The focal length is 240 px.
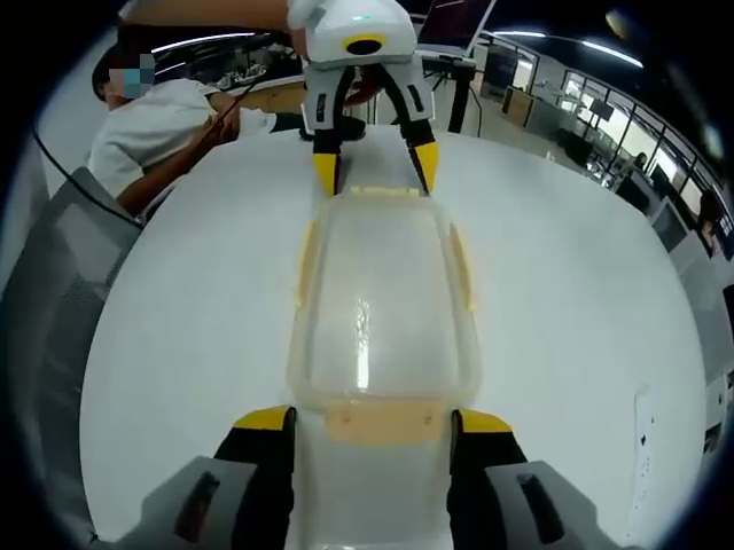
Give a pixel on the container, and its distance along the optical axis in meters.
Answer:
(379, 298), 0.157 meters

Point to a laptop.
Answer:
[453, 23]

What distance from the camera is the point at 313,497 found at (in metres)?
0.093

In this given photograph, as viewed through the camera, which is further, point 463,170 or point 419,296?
point 463,170

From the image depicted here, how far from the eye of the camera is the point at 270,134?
33.2 cm

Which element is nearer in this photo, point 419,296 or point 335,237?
point 419,296

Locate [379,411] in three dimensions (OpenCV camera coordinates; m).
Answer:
(0.006, 0.062, 0.116)

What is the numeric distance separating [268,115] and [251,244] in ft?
2.555

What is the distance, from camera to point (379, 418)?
11.4 centimetres

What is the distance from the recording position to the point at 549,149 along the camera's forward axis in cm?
248.6

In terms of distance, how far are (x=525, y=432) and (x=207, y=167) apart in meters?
0.489

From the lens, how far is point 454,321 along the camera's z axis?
0.489ft

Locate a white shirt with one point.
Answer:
(149,126)

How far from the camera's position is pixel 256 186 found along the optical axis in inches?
9.26

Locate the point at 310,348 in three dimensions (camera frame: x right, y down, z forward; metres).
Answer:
(-0.034, 0.033, 0.139)

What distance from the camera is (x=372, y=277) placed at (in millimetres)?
166

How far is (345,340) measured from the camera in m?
0.142

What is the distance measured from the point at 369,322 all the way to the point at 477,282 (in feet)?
0.282

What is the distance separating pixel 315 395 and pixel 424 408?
6.0cm

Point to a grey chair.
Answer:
(52, 298)
